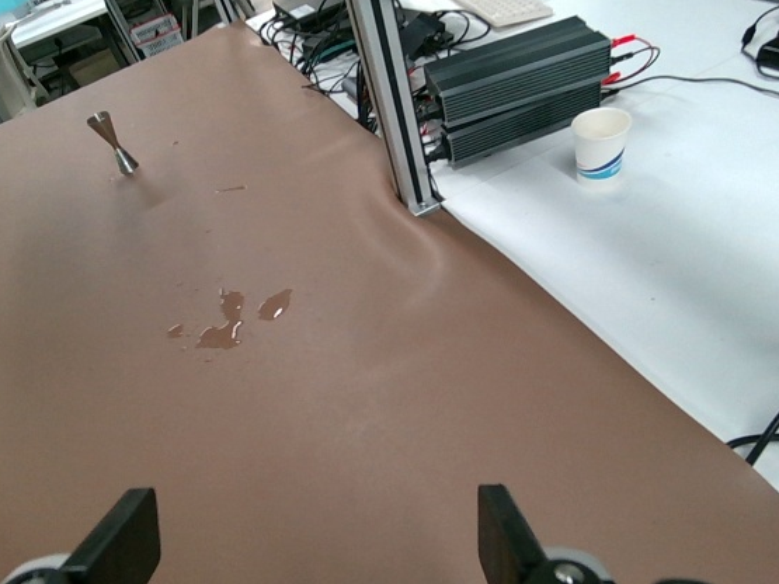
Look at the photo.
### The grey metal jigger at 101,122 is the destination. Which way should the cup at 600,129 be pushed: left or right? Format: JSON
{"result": "left"}

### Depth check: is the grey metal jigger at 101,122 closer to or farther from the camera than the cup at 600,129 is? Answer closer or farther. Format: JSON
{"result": "farther"}

